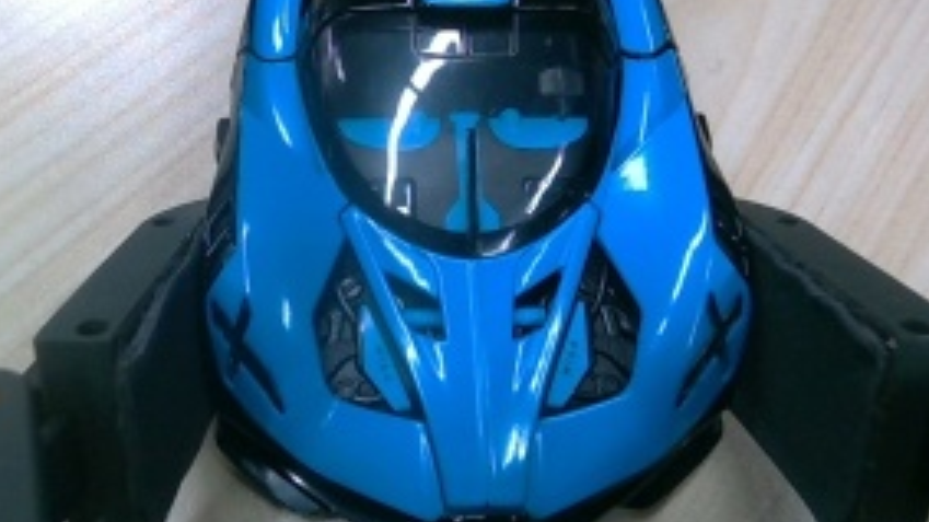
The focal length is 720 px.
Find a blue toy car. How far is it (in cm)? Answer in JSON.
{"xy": [477, 300], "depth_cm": 7.6}
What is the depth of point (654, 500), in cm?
9.1
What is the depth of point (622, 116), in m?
0.09
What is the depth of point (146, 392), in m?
0.07
